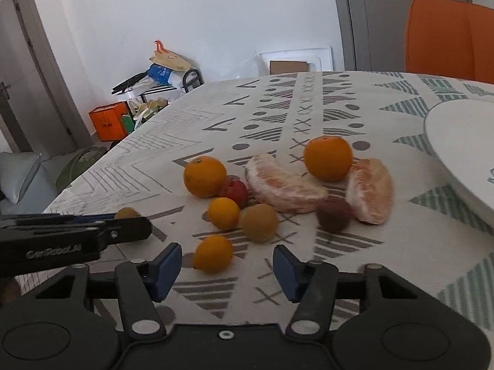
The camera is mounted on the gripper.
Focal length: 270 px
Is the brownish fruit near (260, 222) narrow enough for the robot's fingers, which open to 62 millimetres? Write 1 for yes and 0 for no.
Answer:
1
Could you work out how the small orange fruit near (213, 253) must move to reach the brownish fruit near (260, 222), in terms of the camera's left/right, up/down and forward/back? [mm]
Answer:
31 millimetres right; 19 millimetres up; 10 millimetres forward
